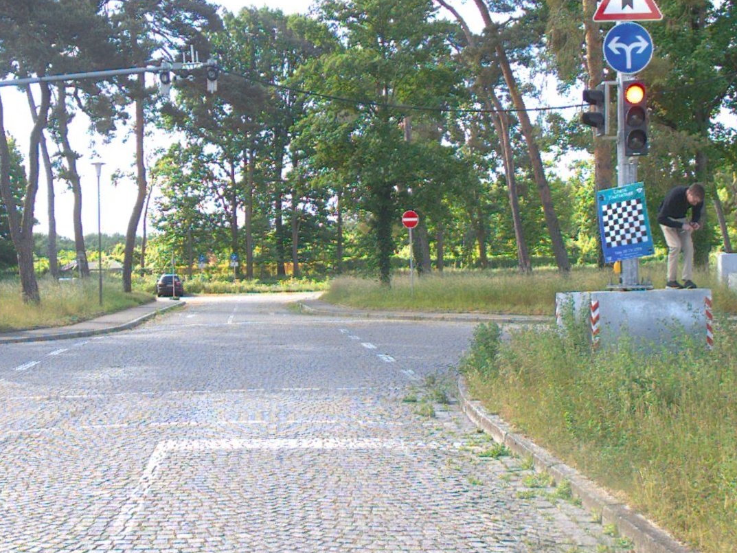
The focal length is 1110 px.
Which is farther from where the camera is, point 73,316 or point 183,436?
point 73,316

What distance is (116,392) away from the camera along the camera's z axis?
1413 centimetres

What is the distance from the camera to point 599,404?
9190 millimetres

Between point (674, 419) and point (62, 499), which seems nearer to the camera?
point (62, 499)

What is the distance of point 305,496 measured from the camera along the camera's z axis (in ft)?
24.7

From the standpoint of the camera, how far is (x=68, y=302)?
36109 millimetres

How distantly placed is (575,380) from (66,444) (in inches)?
184

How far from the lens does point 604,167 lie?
37714 mm

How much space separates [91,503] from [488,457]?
353 cm

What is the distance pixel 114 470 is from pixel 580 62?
29.1 meters

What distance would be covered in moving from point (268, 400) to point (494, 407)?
3.01m

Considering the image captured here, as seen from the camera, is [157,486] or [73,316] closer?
[157,486]

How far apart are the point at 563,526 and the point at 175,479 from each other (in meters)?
2.80

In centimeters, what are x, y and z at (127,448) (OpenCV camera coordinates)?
(-211, 143, 956)

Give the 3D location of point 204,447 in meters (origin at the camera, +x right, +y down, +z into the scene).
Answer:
(-1.43, 1.42, 9.61)

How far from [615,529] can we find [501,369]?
17.0 feet

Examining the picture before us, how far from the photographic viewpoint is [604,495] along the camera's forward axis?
24.8 feet

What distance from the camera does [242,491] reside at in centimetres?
765

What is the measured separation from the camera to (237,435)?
1026 centimetres

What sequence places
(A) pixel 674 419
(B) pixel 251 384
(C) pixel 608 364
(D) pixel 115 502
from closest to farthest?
(D) pixel 115 502, (A) pixel 674 419, (C) pixel 608 364, (B) pixel 251 384

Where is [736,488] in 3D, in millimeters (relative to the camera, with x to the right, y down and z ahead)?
(2088, 1151, 6518)

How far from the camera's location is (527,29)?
1657 inches

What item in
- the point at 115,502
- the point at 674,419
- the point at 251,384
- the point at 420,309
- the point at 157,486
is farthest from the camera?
the point at 420,309
